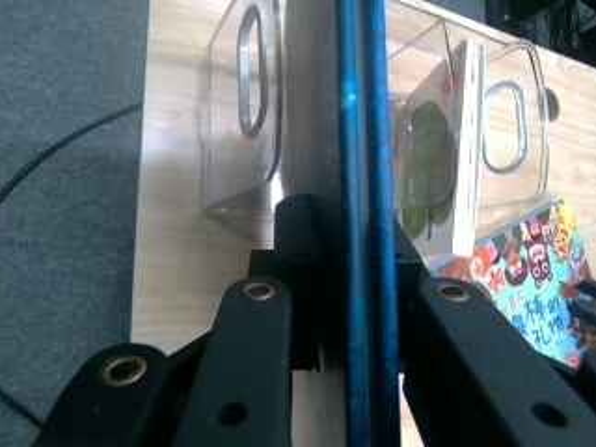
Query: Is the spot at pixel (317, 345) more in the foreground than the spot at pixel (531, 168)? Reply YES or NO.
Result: YES
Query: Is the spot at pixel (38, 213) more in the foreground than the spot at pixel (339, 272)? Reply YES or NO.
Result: NO
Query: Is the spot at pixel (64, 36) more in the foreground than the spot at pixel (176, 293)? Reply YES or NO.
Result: NO
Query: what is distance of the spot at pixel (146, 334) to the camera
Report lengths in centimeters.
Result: 31.4 cm
